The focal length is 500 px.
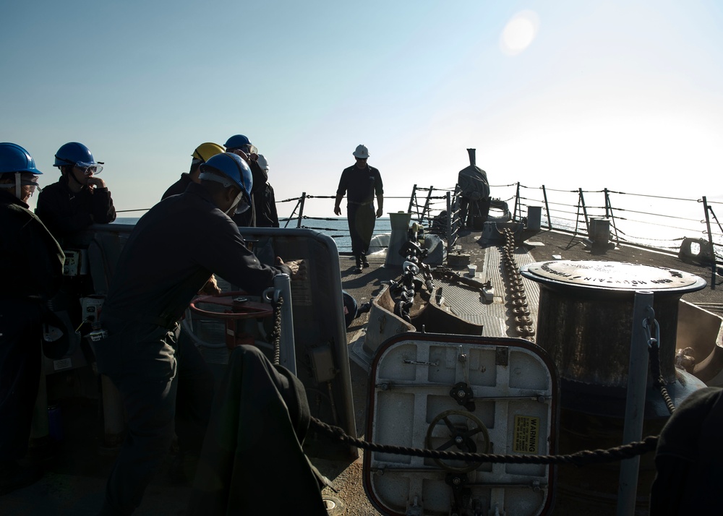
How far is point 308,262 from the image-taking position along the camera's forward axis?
3209 millimetres

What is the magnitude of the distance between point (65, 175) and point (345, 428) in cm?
259

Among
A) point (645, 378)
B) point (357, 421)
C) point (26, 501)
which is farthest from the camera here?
point (357, 421)

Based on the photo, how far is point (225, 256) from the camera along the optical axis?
2.43 m

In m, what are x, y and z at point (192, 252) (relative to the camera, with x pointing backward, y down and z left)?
(-2.45, -0.03, 0.82)

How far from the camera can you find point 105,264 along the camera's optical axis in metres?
3.59

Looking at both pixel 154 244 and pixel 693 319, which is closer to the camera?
pixel 154 244

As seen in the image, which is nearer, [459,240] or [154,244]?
[154,244]

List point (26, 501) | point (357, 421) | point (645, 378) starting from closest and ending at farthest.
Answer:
point (645, 378)
point (26, 501)
point (357, 421)

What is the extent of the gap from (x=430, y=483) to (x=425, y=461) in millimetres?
130

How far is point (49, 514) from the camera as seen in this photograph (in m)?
2.74

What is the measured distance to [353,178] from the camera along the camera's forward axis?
8.68 m

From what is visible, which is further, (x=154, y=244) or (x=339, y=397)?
(x=339, y=397)

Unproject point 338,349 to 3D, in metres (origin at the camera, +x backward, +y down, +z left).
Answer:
(-3.16, 0.57, 0.15)

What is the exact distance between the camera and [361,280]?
328 inches

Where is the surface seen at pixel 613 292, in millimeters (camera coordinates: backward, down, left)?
(-2951, 201, -1474)

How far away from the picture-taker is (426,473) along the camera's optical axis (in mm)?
2592

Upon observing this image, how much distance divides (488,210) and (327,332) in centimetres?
1303

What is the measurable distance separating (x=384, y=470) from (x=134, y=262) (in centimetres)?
163

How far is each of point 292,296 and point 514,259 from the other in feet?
22.2

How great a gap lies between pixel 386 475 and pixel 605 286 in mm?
1671

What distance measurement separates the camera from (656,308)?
3.00 metres

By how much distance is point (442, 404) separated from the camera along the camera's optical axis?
2.64m
